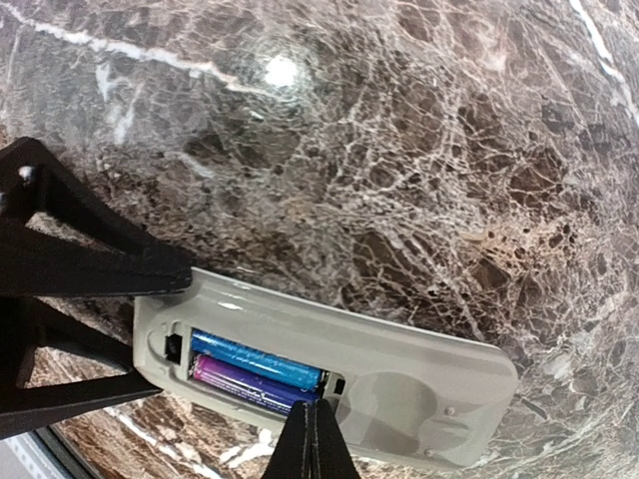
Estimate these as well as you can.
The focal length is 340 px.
Q: I need the offset from my fingertips to the blue battery at (287, 371) along my own left/right, up/down and forward/back axes. Use centimetres.
A: 0.7 cm to the left, then 1.1 cm up, then 0.8 cm forward
Q: how far do I still have to push forward to be even with the purple battery at (267, 393)
Use centimetres.
A: 0.6 cm
Q: Which side would I find the purple battery at (267, 393) on relative to my fingers, left or right?
A: Left
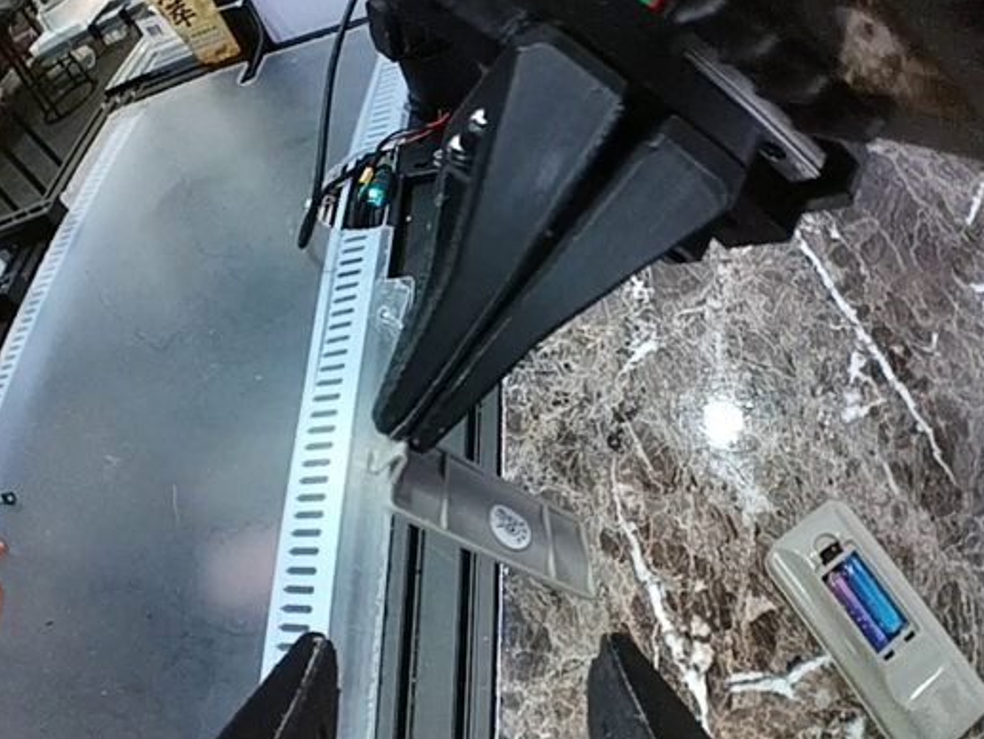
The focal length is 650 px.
Q: how far do I still have to push forward to be even with the purple-blue battery at (838, 587)
Use centimetres.
A: 10.8 cm
Q: Which side would I find the purple-blue battery at (838, 587) on relative to my fingers, left or right?
A: Right
